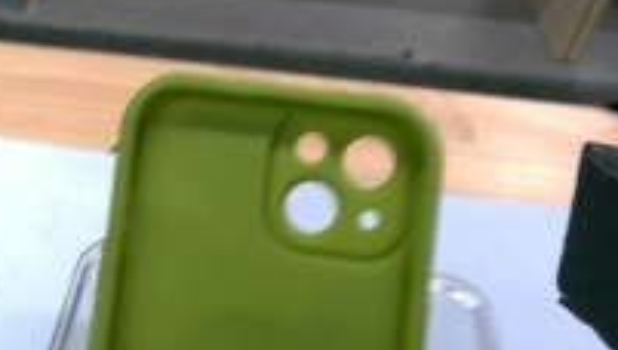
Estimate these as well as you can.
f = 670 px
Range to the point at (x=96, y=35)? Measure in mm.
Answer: 1399 millimeters
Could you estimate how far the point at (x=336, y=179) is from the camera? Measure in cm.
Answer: 16.8 centimeters
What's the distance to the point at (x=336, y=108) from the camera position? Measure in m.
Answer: 0.165 meters
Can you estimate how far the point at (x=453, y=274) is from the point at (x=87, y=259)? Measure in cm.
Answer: 13.9 centimeters
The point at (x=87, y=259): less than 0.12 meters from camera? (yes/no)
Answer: no
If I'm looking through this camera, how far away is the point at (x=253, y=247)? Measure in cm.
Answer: 16.3 centimeters
